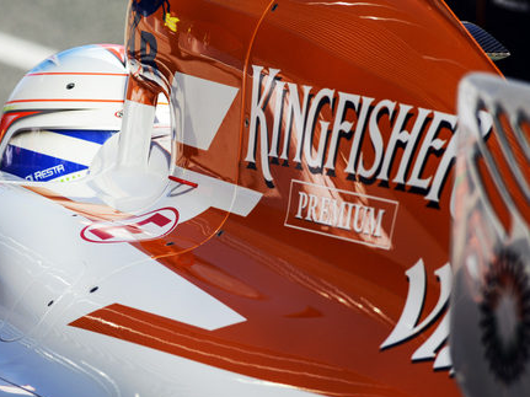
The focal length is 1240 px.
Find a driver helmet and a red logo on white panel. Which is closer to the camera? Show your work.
Driver helmet: at (62, 114), depth ≈ 257.4 cm
Red logo on white panel: at (133, 227), depth ≈ 194.6 cm
Comparison: 194.6 < 257.4
Answer: red logo on white panel
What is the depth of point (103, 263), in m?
1.879
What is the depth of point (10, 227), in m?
2.020
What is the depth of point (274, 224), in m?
1.775
